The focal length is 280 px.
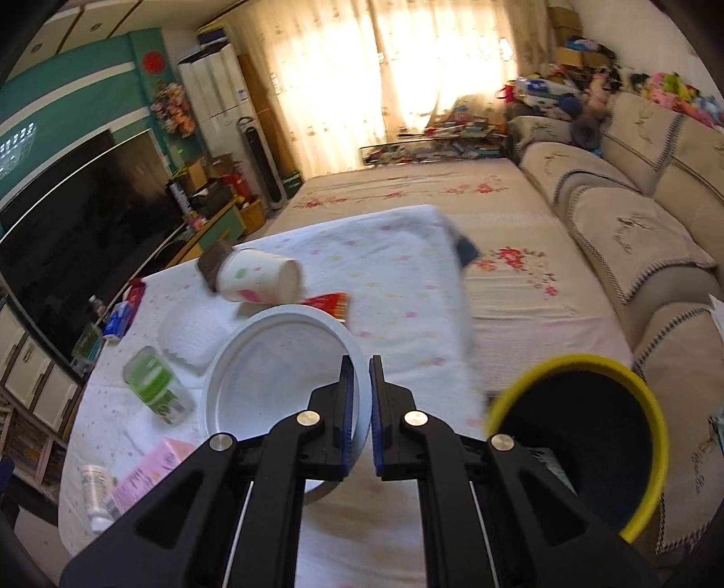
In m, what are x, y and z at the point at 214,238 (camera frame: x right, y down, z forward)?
(-1.056, -0.419, 1.800)

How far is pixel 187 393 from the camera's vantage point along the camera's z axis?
236 mm

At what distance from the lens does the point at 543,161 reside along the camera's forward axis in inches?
46.83

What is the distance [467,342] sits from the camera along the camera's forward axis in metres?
0.234

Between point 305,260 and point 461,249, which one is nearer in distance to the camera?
point 305,260

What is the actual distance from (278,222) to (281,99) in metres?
1.472

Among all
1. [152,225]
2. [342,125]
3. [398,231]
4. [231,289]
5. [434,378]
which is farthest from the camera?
[342,125]

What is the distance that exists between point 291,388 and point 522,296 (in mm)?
974

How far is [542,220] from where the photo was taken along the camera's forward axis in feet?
3.824

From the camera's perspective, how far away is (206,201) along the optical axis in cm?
174.3

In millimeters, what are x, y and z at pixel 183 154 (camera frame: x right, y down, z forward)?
(-1572, -1263, 1875)

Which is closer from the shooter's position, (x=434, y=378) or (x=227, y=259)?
(x=434, y=378)

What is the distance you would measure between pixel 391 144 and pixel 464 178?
34.17 inches

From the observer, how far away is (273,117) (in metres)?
2.268

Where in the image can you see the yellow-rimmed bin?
[584,434]

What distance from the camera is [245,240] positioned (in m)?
2.102

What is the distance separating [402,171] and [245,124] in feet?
4.505

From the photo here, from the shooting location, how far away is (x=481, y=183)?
158.3 centimetres

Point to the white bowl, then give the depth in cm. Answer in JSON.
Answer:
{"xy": [276, 376], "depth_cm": 12.9}
